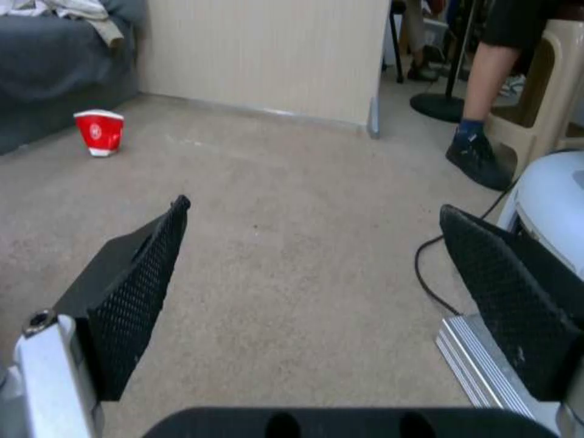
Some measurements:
Which one is closer to the lens, the spot at pixel <330, 229> or the spot at pixel <203, 23>, in this image? Going with the spot at pixel <330, 229>.
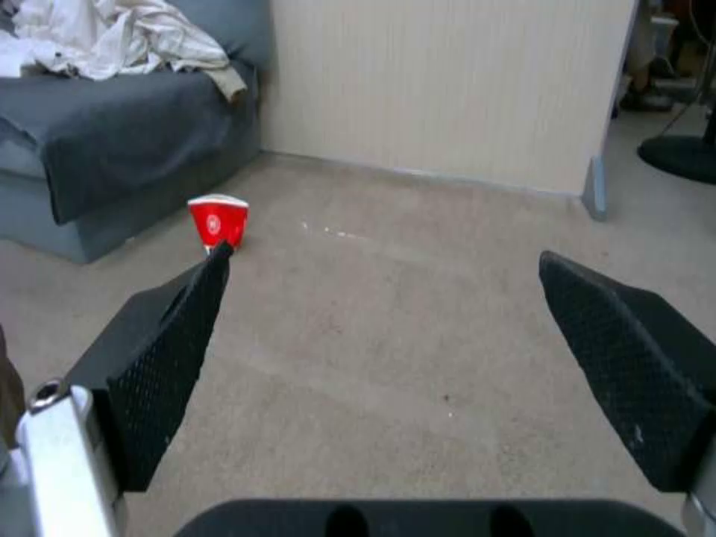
Which one is closer to the lens, the spot at pixel <487, 194> or the spot at pixel <285, 277>, in this image? Going with the spot at pixel <285, 277>.
